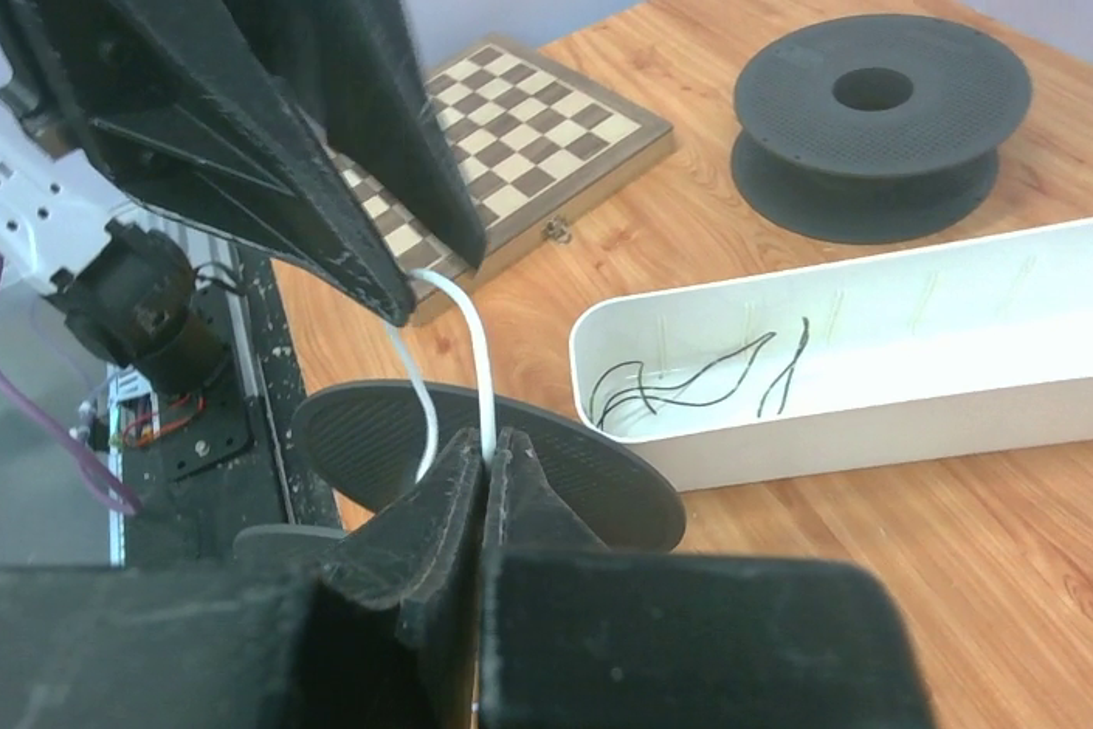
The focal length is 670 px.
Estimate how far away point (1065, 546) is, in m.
0.352
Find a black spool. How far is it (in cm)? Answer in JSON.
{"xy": [884, 100], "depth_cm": 50.6}
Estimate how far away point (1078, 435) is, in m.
0.370
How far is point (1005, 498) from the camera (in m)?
0.373
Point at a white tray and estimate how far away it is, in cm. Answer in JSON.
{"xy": [988, 348], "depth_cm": 42.5}
